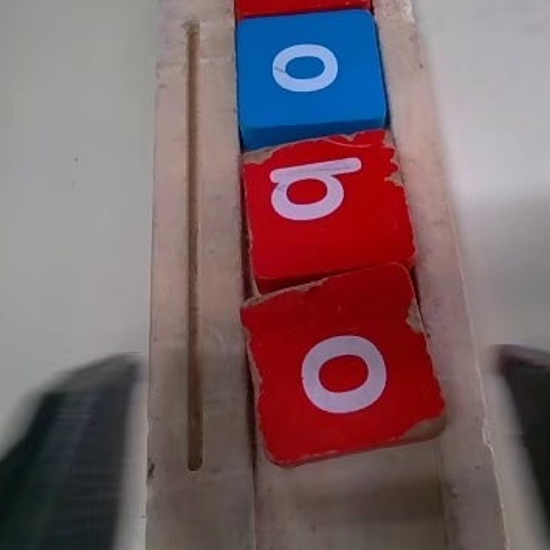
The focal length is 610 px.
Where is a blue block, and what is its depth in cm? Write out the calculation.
Position in the image: (310, 81)
Edges: (237, 85), (379, 66)
Span in pixels = √((379 - 237)² + (85 - 66)²) = 143 px
True span ≈ 3.2 cm
Depth = focal length × true span / span in pixels = 610 × 3.2 / 143 = 13.7 cm
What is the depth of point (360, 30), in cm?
13.9
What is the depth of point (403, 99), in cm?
13.8
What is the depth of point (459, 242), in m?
0.132
